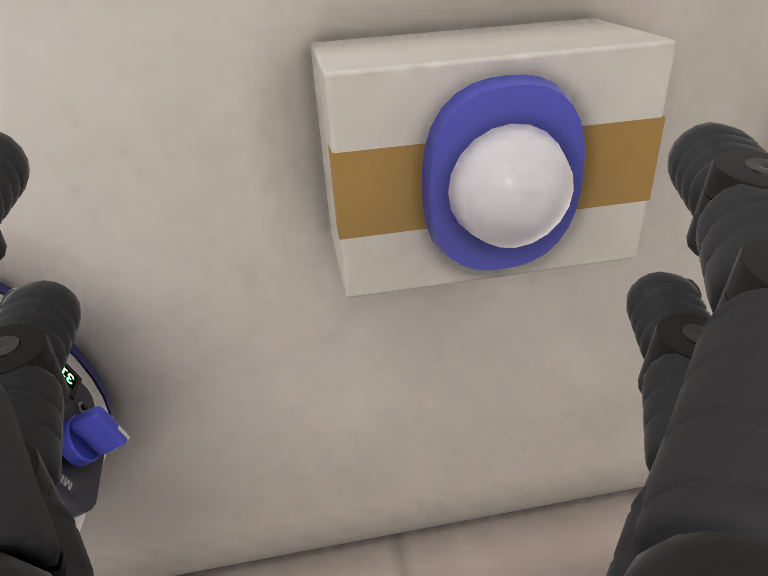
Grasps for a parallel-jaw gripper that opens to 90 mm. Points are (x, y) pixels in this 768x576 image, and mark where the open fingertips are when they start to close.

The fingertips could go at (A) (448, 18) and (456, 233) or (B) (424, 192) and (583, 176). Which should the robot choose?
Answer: B

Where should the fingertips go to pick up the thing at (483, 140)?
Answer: [[407, 193], [597, 182]]

